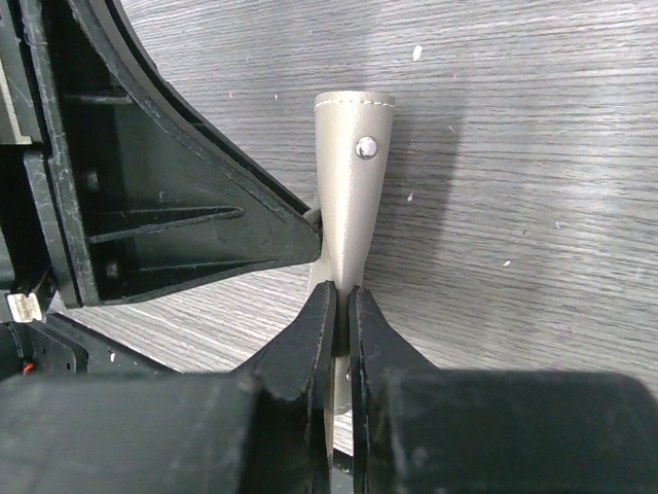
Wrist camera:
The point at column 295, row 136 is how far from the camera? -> Approx. 9.0 inches.
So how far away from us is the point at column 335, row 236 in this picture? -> Approx. 5.3 inches.
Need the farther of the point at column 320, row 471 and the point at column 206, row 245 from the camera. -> The point at column 206, row 245.
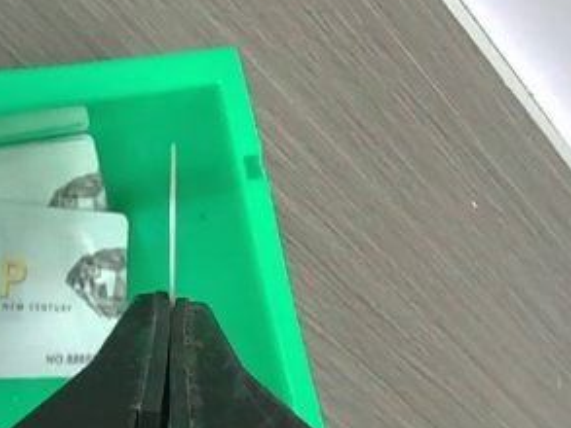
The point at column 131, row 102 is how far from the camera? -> Approx. 8.8 inches.
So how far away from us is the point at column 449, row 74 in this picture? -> Approx. 16.8 inches.
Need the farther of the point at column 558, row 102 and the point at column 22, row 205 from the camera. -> The point at column 558, row 102.
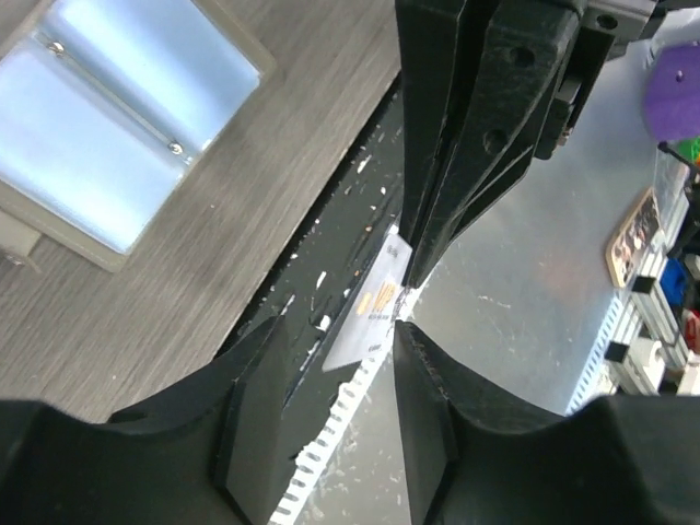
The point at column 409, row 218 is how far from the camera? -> Approx. 7.7 inches.
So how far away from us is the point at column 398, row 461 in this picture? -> Approx. 16.7 inches.
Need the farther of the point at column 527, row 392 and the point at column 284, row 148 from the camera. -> The point at column 527, row 392.
